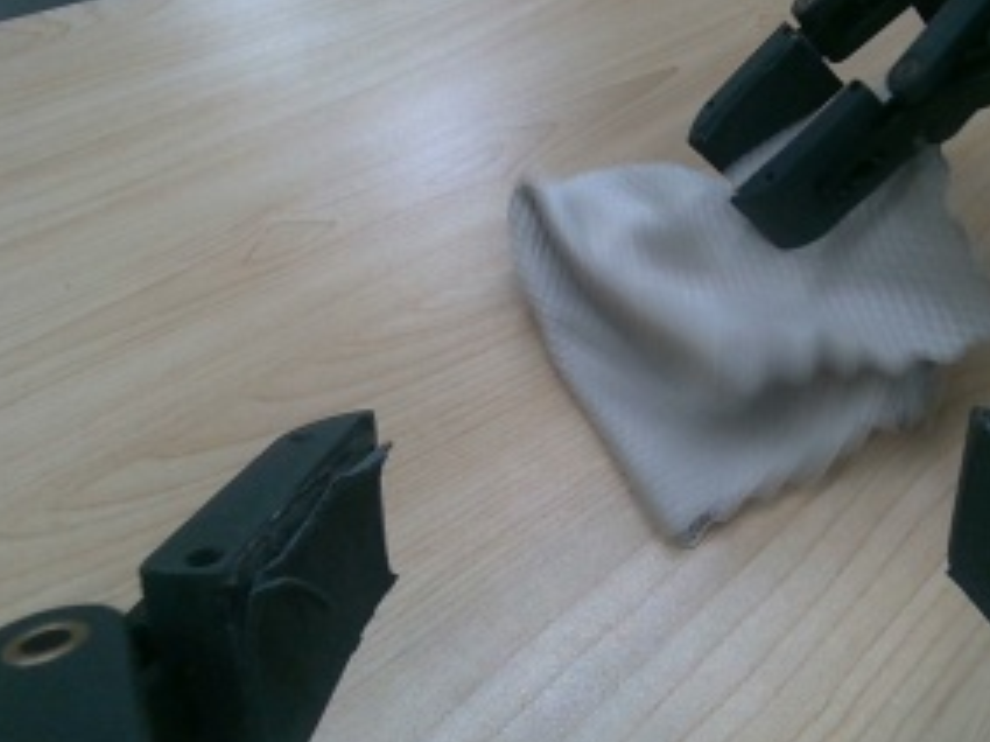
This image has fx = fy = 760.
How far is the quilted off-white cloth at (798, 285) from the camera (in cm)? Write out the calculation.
Actual span ≈ 11.3 cm
Edge pixels: (567, 380), (953, 223)
Span in pixels = √((953 - 567)² + (380 - 223)²) = 417 px
Distance from the camera = focal length × actual span / span in pixels = 760 × 11.3 / 417 = 20.6 cm
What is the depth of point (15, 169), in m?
0.26
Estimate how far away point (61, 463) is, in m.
0.19
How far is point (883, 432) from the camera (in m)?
0.22
